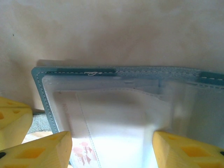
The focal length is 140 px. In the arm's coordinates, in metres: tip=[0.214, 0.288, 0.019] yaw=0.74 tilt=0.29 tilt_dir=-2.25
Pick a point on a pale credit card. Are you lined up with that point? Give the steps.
Pale credit card: pixel (115, 133)
Where the gripper would land: (114, 135)
Offset right in the image ≈ 0.001 m
Offset up in the image ≈ 0.001 m
Image right, in the arm's axes = (cos(yaw), sin(yaw)) = (cos(0.74), sin(0.74)) = (0.738, 0.674)
Image up, in the arm's axes = (-sin(yaw), cos(yaw)) = (-0.674, 0.738)
Move = offset right × image right + offset up × image up = 0.001 × (0.738, 0.674) + 0.001 × (-0.674, 0.738) = (0.000, 0.001) m
New position = tip + move = (0.214, 0.288) + (0.000, 0.001) = (0.214, 0.289) m
Length of the move = √(0.000² + 0.001²) = 0.001 m
Lined up (within 0.02 m)? 0.001 < 0.02, so yes
